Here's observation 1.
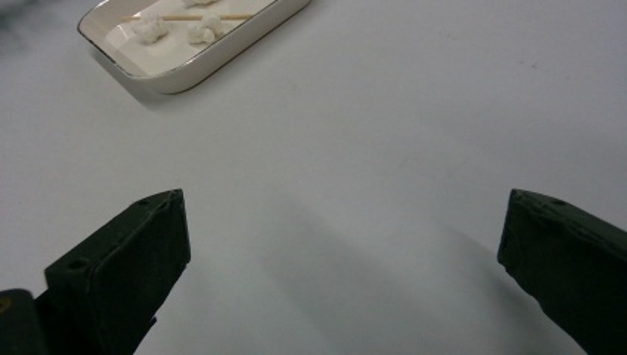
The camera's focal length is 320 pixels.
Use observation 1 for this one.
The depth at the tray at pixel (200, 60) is 7.2 inches.
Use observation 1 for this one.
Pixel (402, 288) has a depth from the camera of 4.2 inches.
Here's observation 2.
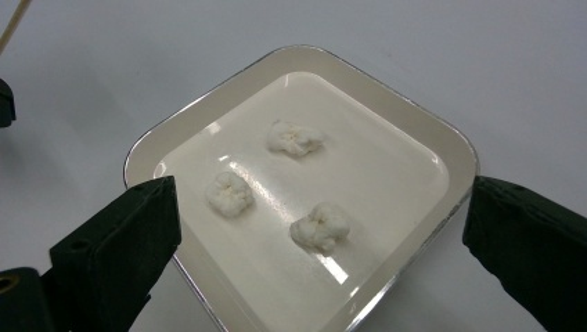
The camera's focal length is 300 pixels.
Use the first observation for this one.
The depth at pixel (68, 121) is 8.1 inches.
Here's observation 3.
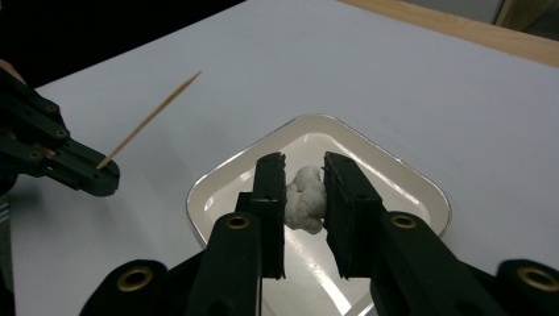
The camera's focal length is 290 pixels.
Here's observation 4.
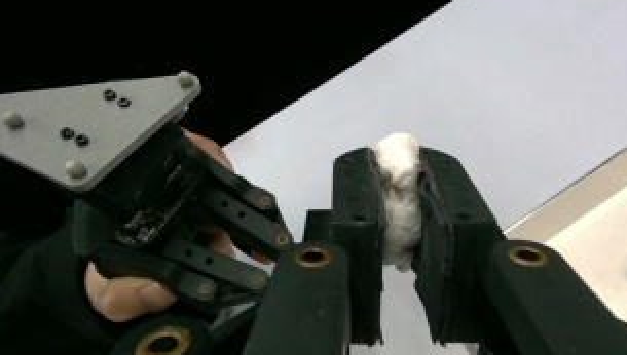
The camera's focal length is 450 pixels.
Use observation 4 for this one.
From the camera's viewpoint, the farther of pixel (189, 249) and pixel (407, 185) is pixel (189, 249).
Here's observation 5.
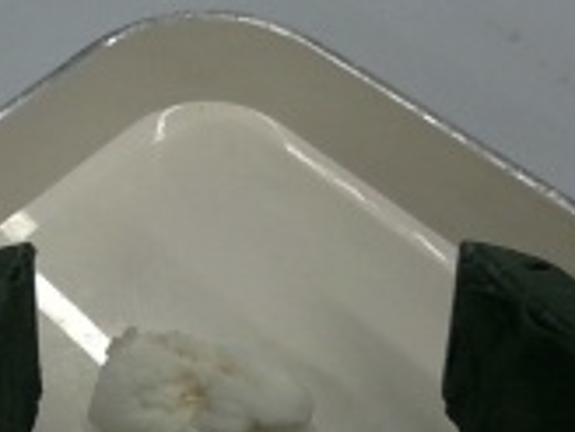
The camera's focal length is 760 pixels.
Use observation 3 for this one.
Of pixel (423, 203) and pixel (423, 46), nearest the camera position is pixel (423, 203).
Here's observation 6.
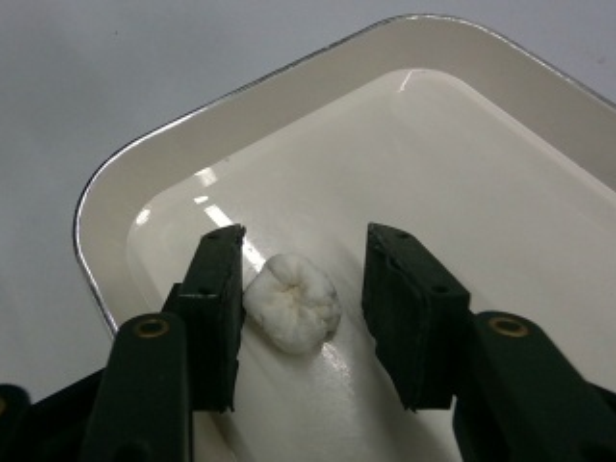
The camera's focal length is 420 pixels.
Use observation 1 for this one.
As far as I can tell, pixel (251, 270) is 4.8 inches from the camera.
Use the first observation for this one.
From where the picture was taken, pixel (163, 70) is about 8.4 inches away.
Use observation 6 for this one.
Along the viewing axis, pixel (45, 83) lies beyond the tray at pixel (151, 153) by 1.4 inches.
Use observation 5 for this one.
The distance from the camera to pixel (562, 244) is 5.0 inches.
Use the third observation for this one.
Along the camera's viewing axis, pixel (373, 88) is 12.2 inches out.
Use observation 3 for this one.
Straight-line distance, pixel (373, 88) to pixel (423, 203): 5.8 inches.
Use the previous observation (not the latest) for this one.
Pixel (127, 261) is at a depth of 5.4 inches.
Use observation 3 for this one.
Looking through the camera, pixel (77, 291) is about 8.0 inches away.
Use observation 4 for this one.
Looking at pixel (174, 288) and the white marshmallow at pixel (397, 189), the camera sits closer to the white marshmallow at pixel (397, 189).
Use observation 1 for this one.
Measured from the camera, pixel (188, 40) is 9.0 inches away.
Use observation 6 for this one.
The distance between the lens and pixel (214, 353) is 2.7 inches.
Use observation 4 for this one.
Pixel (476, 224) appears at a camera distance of 2.8 inches.
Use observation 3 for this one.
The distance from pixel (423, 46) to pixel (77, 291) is 16.6 inches.
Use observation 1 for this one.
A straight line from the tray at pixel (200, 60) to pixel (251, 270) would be 5.0 inches long.
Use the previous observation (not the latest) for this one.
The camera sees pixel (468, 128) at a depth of 6.3 inches.
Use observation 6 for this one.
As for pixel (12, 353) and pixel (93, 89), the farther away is pixel (93, 89).
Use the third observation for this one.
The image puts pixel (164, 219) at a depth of 9.3 inches.
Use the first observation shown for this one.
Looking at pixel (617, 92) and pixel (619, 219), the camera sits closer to pixel (619, 219).
